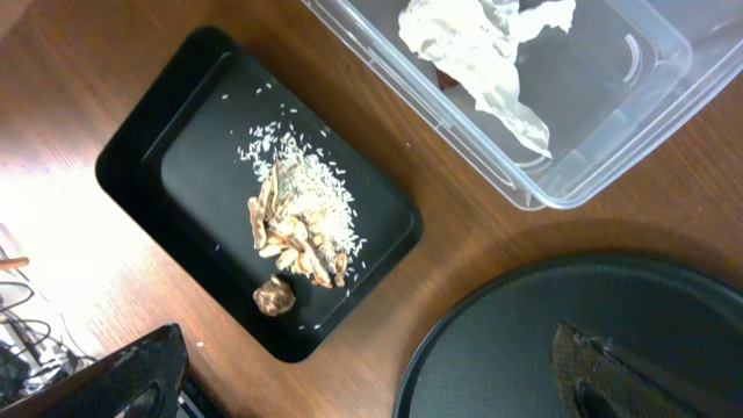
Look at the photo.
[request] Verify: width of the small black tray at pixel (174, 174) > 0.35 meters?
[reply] no
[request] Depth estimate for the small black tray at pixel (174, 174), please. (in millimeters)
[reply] around 381 millimeters
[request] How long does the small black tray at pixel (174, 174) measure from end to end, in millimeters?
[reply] around 277 millimeters
